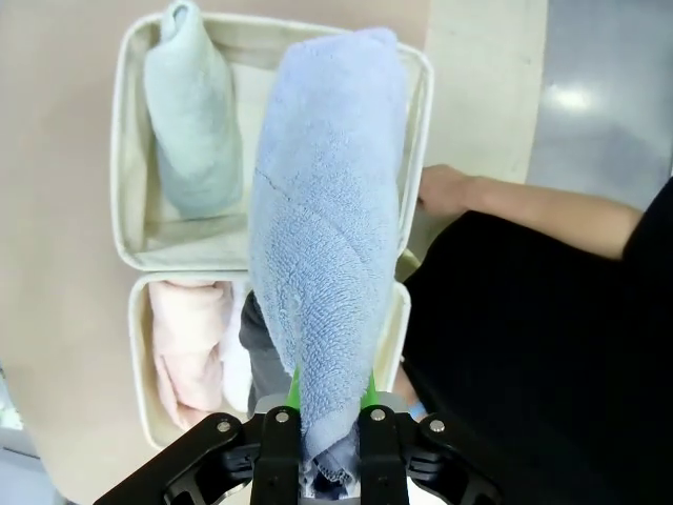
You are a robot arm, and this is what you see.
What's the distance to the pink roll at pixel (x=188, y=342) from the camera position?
approx. 37.0 cm
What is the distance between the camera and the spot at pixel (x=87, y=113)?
approx. 34.8 cm
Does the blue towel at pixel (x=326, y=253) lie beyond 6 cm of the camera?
yes
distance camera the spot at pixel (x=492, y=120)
approx. 145.9 cm
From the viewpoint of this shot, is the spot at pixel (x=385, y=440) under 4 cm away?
no
